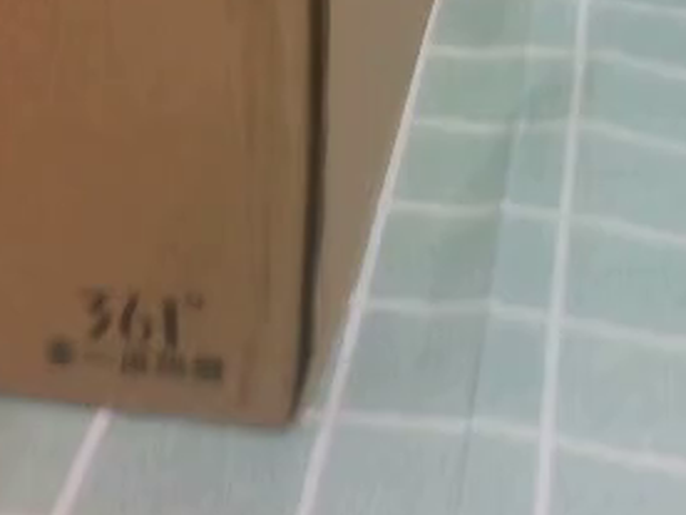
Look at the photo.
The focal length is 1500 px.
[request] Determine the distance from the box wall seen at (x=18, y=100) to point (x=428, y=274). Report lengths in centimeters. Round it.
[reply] 13 centimeters
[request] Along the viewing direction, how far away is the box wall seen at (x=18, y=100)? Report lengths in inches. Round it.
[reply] 11 inches
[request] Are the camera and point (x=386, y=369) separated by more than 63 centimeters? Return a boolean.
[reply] False
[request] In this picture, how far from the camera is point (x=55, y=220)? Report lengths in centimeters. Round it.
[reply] 30 centimeters
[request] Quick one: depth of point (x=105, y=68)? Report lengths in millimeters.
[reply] 271 millimeters
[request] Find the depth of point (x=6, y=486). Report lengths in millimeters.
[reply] 318 millimeters
